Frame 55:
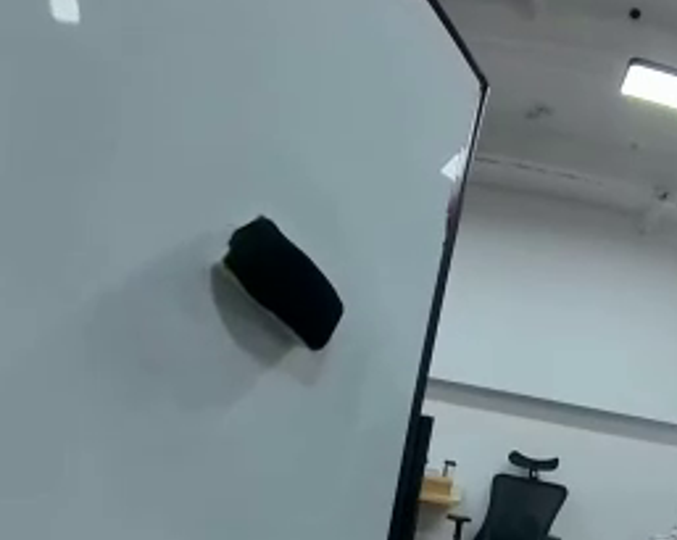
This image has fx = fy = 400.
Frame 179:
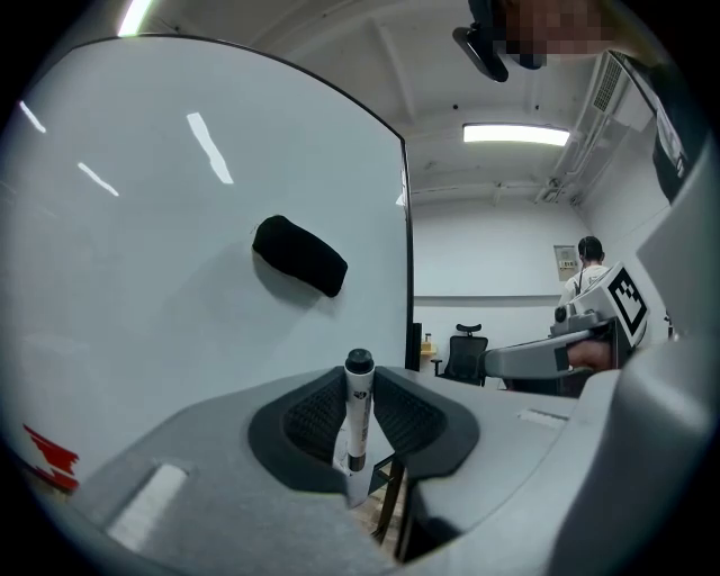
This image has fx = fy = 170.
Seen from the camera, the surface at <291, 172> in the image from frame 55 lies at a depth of 1.3 feet.
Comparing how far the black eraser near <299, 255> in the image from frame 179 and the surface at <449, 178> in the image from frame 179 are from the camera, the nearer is the black eraser near <299, 255> in the image from frame 179.
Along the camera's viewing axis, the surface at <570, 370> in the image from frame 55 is 7.8 feet out.
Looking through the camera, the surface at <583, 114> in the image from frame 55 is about 7.9 feet away.
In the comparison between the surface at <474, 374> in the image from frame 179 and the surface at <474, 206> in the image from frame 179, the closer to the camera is the surface at <474, 374> in the image from frame 179.
